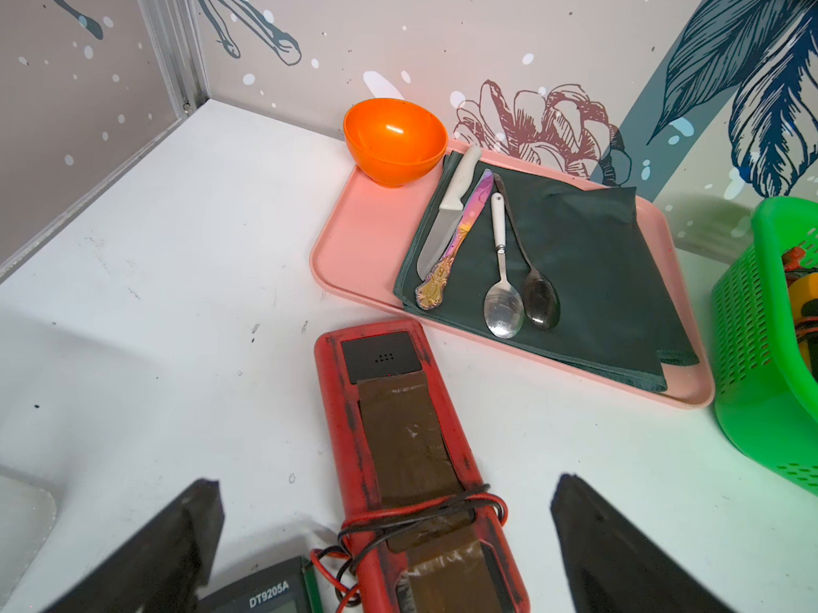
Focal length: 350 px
Question: Suppose the image were accidentally flipped top-to-bottom. On which side of centre would the green basket at 787,426 then be, right or left?
(a) right (b) left
Answer: a

Question: Which vertical rule-of-thirds line is the green basket at 787,426 farther from: right or left?
(a) right (b) left
Answer: b

